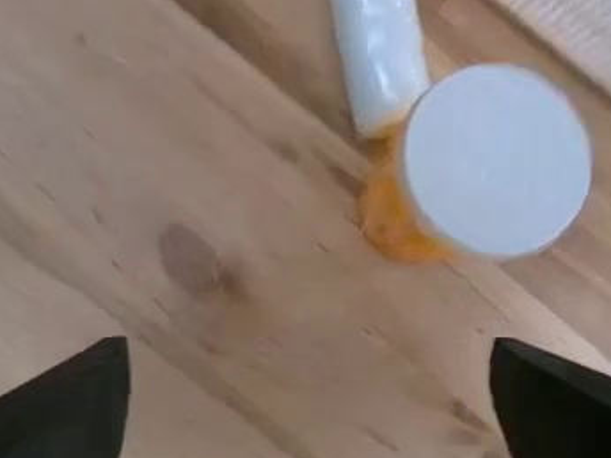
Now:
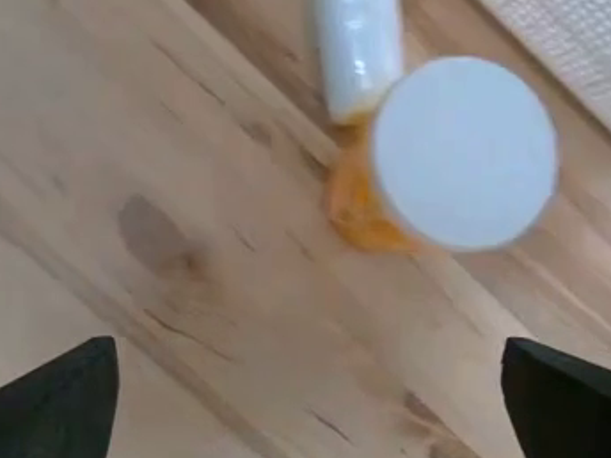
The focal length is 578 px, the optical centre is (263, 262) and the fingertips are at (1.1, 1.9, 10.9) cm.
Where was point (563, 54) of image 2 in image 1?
[590, 49]
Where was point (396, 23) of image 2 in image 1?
[418, 36]
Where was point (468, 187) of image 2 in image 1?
[503, 194]
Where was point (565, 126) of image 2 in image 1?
[598, 123]
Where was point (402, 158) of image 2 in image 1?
[434, 171]
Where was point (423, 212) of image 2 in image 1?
[460, 222]
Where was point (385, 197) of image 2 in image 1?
[418, 211]
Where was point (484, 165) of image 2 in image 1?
[518, 172]
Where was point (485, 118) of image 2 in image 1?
[516, 123]
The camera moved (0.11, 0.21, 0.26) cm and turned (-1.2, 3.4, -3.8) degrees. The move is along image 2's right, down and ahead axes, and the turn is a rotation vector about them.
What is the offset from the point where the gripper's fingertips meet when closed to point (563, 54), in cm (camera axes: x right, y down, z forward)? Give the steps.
Match in image 1: (590, 49)
Lens distortion: small, but the parallax is too slight for a reliable depth
Depth ≈ 18.9 cm
Right of the camera = (x − centre x) × depth ÷ focal length = (563 − 263) × 18.9 ÷ 578 = 9.8 cm
Down from the camera = (y − centre y) × depth ÷ focal length = (54 − 262) × 18.9 ÷ 578 = -6.8 cm
Offset = (right, down, depth) − fingertips = (9.8, -6.8, 18.9) − (1.1, 1.9, 10.9) = (8.7, -8.7, 8.0) cm
Between the fingers? no
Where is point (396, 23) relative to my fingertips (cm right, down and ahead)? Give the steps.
Match in image 1: (418, 36)
Lens distortion: small, but the parallax is too slight for a reliable depth
Depth ≈ 18.2 cm
Right of the camera = (x − centre x) × depth ÷ focal length = (396 − 263) × 18.2 ÷ 578 = 4.2 cm
Down from the camera = (y − centre y) × depth ÷ focal length = (23 − 262) × 18.2 ÷ 578 = -7.5 cm
Offset = (right, down, depth) − fingertips = (4.2, -7.5, 18.2) − (1.1, 1.9, 10.9) = (3.1, -9.4, 7.3) cm
Between the fingers? no
